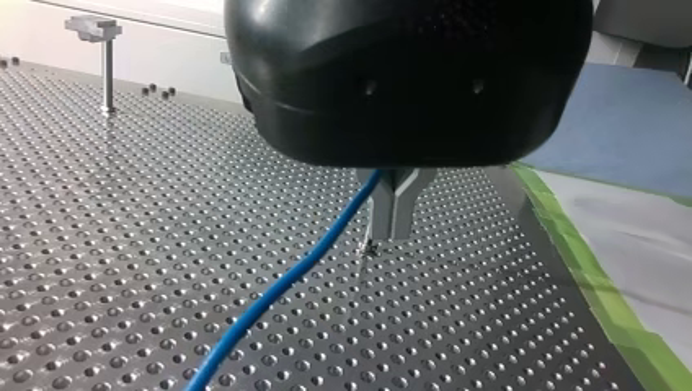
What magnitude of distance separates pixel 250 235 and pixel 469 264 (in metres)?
0.198

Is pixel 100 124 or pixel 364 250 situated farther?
pixel 100 124

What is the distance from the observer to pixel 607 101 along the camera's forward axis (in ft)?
3.541

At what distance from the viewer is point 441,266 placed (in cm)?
44.4

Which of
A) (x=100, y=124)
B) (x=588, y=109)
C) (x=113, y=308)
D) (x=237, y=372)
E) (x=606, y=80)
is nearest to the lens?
(x=237, y=372)

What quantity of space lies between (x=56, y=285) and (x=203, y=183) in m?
0.201

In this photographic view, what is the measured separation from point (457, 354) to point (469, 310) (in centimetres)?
5.7

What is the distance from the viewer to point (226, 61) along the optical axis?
3.969ft

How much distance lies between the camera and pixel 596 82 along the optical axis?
1.141m

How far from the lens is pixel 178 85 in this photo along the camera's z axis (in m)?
1.232

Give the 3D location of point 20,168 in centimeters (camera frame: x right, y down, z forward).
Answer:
(-30.2, -3.9, 45.4)

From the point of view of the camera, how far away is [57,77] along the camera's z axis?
2.395 ft

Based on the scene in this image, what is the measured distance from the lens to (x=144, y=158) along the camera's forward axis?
528 mm

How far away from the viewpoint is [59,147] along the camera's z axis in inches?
20.14

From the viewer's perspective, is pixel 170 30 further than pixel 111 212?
Yes

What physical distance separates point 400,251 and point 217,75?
0.936m

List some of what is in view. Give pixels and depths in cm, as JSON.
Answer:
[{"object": "bench", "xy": [147, 212], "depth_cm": 42.8}]

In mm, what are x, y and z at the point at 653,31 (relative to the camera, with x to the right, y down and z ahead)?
(710, -422, 1168)
